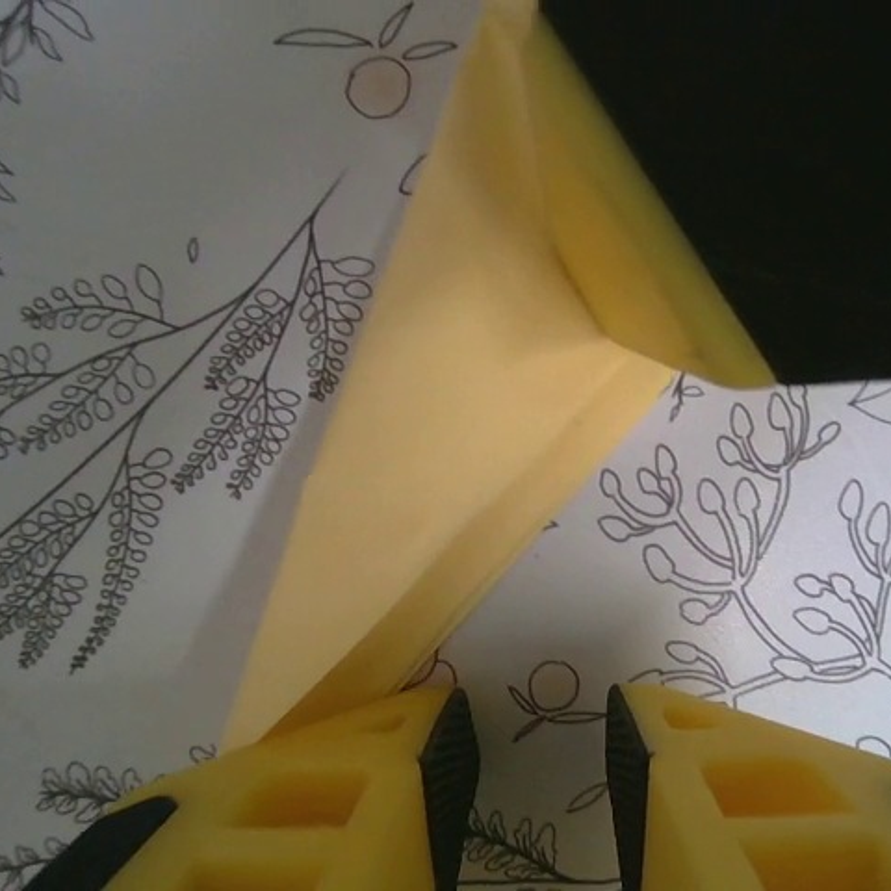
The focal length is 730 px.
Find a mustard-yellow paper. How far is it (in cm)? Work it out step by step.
Location: (485, 400)
Endpoints: (353, 363), (601, 456)
Size in pixels = √((601 - 353)² + (456 - 363)²) = 265 px
Physical size ≈ 3.4 cm
Depth = focal length · physical size / size in pixels = 730 · 3.4 / 265 = 9.4 cm
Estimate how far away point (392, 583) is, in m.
0.089
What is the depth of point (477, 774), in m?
0.094
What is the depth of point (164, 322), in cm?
9.0
